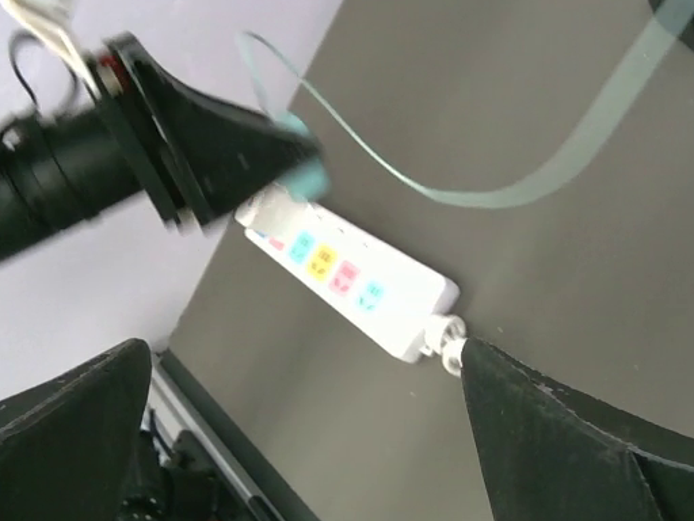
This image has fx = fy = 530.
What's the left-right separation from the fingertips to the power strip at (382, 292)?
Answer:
Right: 6.2 centimeters.
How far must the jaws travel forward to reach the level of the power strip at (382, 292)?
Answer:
Approximately 21.6 centimeters.
